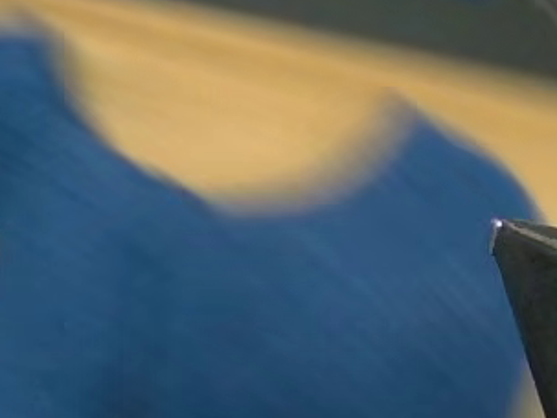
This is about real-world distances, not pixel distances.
Give me the direct distance from pixel 320,358 to pixel 556,332.
~76 mm
Distance of pixel 182,52 from the lens?
~200 mm
From pixel 315,367, how far is pixel 318,70?
~81 mm
